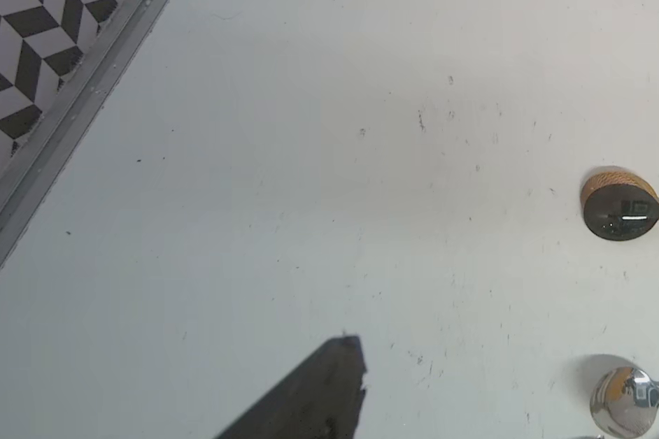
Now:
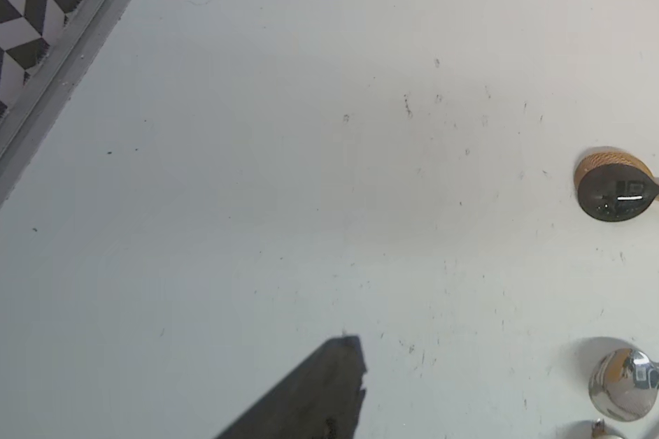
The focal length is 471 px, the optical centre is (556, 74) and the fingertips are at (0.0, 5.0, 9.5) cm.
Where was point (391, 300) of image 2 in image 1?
[400, 310]
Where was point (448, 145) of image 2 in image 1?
[459, 161]
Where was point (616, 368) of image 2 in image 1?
[617, 386]
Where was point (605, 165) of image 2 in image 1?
[611, 184]
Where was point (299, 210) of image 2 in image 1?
[313, 219]
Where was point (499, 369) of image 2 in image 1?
[503, 382]
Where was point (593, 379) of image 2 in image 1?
[594, 396]
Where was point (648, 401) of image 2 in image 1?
[648, 420]
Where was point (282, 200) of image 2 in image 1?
[298, 209]
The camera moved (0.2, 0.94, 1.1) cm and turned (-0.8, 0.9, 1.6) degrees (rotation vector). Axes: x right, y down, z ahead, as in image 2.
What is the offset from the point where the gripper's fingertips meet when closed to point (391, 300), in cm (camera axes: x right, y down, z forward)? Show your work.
In image 1: (400, 310)
Lens distortion: small
Corrected for the turn = (400, 310) rotated by (0.8, -0.9, -1.6) degrees = (399, 307)
Shift in x = 399 - 391 = 8 px, too small to triangulate
Depth ≈ 28.1 cm
Right of the camera ≈ -10.0 cm
Down from the camera ≈ 12.7 cm
Offset = (right, down, depth) - fingertips = (-10.0, 12.7, 28.1) - (0.0, 5.0, 9.5) = (-10.0, 7.7, 18.6) cm
Between the fingers? no
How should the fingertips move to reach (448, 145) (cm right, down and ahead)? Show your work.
In image 1: (459, 161)
Lens distortion: small, but non-square pixels can throw off triangulation
Depth ≈ 34.6 cm
Right of the camera ≈ -8.0 cm
Down from the camera ≈ 5.0 cm
Offset = (right, down, depth) - fingertips = (-8.0, 5.0, 34.6) - (0.0, 5.0, 9.5) = (-8.0, 0.0, 25.1) cm
Between the fingers? no
